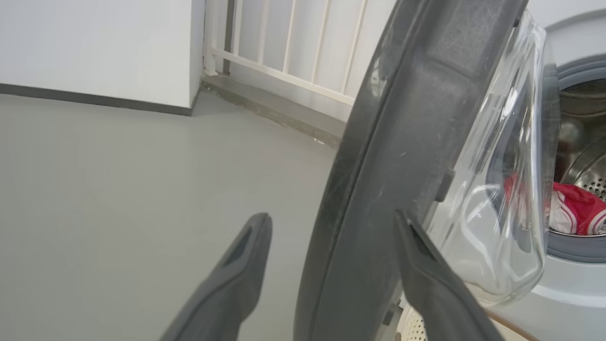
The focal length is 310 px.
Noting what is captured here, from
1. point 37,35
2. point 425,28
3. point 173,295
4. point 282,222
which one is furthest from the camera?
point 37,35

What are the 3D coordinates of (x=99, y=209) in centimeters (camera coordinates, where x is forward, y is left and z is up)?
(83.1, 51.5, -9.9)

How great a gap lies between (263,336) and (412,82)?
0.592m

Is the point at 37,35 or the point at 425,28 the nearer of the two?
the point at 425,28

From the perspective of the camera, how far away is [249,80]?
158.8 cm

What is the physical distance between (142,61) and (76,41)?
23.7 centimetres

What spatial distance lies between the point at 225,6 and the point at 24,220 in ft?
3.784

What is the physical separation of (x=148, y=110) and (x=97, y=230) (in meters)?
0.797

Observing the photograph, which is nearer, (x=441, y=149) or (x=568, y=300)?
(x=441, y=149)

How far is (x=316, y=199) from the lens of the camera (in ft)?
3.423

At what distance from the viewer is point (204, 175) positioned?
1053 mm

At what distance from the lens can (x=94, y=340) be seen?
1.763 feet

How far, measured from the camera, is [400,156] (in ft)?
0.400

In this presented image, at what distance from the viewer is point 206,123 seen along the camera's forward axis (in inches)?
55.21

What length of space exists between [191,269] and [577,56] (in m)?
0.799

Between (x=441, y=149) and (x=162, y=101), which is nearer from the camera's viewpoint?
(x=441, y=149)

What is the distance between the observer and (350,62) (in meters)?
1.242

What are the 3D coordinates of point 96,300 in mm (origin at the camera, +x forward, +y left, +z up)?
(604, 381, -240)

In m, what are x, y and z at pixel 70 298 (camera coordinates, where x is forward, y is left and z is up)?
(0.598, 0.424, -0.235)

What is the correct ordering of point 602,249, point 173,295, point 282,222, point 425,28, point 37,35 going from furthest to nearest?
1. point 37,35
2. point 282,222
3. point 173,295
4. point 602,249
5. point 425,28

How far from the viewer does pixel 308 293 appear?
134mm

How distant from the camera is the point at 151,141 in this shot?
1203 millimetres

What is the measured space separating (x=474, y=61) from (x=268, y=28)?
1.432m
